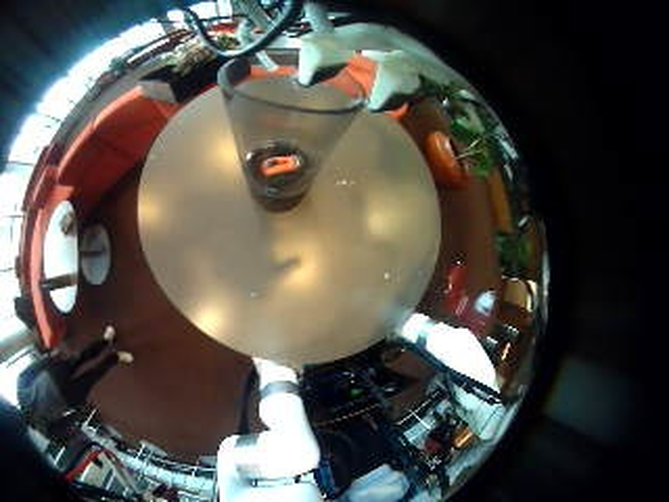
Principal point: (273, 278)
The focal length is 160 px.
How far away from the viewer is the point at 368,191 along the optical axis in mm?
311

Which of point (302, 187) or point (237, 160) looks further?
point (237, 160)

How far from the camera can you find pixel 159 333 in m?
1.059

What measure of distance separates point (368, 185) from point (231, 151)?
1.103 feet

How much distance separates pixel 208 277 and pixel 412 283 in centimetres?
54.3

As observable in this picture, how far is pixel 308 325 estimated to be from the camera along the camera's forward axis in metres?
0.347

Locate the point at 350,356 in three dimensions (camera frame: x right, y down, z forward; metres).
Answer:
(0.255, 0.254, 0.443)

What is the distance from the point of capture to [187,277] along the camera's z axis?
1.036ft

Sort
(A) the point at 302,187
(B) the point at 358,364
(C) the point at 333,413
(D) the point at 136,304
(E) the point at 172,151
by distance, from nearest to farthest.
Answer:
(A) the point at 302,187 → (E) the point at 172,151 → (C) the point at 333,413 → (B) the point at 358,364 → (D) the point at 136,304

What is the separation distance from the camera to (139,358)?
1079 millimetres

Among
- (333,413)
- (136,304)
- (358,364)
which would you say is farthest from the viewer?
(136,304)

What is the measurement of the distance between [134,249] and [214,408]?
5.244ft

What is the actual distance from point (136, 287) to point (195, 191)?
1186mm

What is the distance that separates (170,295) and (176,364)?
1199 mm

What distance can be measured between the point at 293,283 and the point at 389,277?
0.848ft

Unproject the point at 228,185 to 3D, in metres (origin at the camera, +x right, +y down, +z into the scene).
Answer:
(-0.090, -0.198, 0.295)

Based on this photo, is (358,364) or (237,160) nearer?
(237,160)

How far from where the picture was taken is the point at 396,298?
354 millimetres

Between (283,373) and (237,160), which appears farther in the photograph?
(283,373)

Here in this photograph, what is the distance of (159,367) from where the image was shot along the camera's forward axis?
43.27 inches

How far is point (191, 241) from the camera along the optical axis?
0.306 meters

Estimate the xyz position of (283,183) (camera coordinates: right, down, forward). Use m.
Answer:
(0.014, -0.117, 0.172)

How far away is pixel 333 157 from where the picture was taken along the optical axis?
0.297 metres
